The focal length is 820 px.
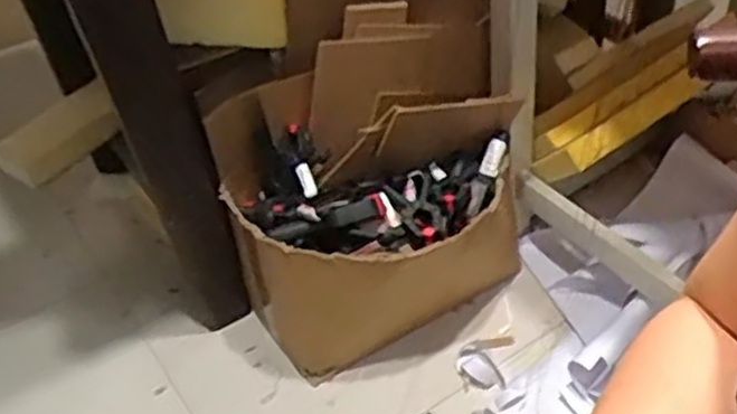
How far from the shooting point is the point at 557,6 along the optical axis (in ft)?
4.507

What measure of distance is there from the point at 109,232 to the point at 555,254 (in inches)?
34.93

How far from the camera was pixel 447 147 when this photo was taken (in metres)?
1.256

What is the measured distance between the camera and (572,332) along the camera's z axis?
4.193 feet

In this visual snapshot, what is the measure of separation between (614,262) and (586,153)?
20.4 centimetres

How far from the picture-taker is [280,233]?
1.183 meters

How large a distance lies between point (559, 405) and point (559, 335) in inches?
4.96

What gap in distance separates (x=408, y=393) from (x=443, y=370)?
0.068m

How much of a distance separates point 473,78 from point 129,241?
80.6 centimetres

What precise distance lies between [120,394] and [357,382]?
381mm

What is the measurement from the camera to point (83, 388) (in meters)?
1.357

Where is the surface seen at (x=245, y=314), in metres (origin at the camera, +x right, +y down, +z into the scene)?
(-0.211, 0.187, 1.429)

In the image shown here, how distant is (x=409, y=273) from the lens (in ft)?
4.349

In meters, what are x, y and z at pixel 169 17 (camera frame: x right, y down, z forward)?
(-0.271, -0.259, 1.172)

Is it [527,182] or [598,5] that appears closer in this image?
[527,182]

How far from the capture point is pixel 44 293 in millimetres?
1631

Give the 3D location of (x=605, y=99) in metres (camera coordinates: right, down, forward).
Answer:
(0.396, -0.181, 1.346)

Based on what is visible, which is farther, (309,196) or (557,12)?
(557,12)

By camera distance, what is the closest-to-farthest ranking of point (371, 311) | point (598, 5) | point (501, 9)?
point (501, 9) < point (371, 311) < point (598, 5)

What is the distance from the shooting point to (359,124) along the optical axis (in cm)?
127.0

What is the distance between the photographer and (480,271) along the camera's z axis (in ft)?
4.613

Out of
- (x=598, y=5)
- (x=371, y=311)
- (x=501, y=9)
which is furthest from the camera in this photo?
(x=598, y=5)
